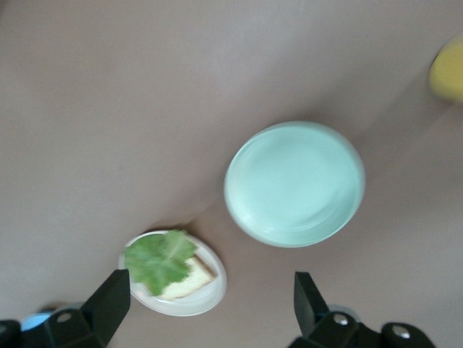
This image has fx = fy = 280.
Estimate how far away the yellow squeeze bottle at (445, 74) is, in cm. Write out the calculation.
Actual size ≈ 6.6 cm
Endpoints: (445, 44), (445, 98)
Apparent size = 98 − 44 = 54 px
Depth = focal length × actual size ÷ apparent size = 280 × 6.6 ÷ 54 = 34.2 cm
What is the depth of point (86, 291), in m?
0.60
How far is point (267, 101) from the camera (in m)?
0.40
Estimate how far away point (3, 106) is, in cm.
45.8
